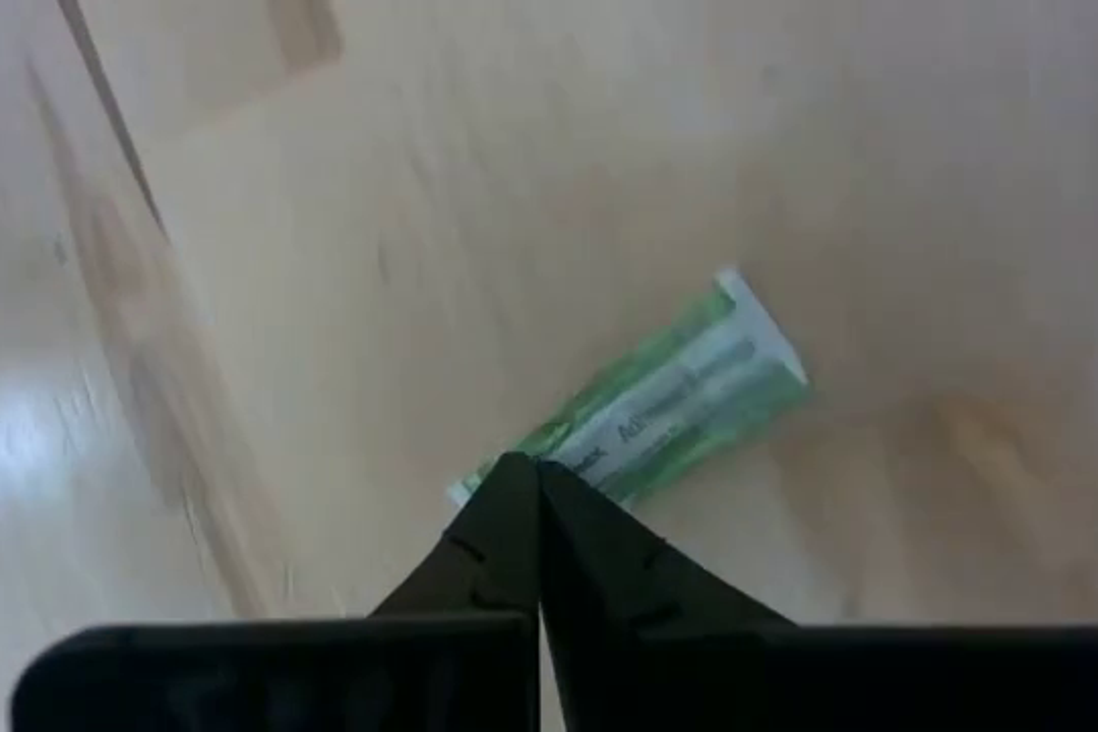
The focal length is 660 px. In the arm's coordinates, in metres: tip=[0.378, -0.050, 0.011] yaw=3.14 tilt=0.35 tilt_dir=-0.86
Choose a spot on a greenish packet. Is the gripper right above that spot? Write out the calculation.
Greenish packet: at (708, 379)
Going straight down, the gripper lands at: (551, 472)
Offset right in the picture ≈ 0.025 m
Offset up in the picture ≈ 0.019 m
Picture right, in the arm's axes = (cos(yaw), sin(yaw)) = (cos(3.14), sin(3.14)) = (-1.000, 0.002)
Picture up, in the arm's axes = (-sin(yaw), cos(yaw)) = (-0.002, -1.000)
Move = offset right × picture right + offset up × picture up = 0.025 × (-1.000, 0.002) + 0.019 × (-0.002, -1.000) = (-0.025, -0.019) m
New position = tip + move = (0.378, -0.050) + (-0.025, -0.019) = (0.353, -0.069) m
Distance to move = √((-0.025)² + (-0.019)²) = 0.031 m
Lined up (within 0.02 m)? 0.031 ≥ 0.02, so no
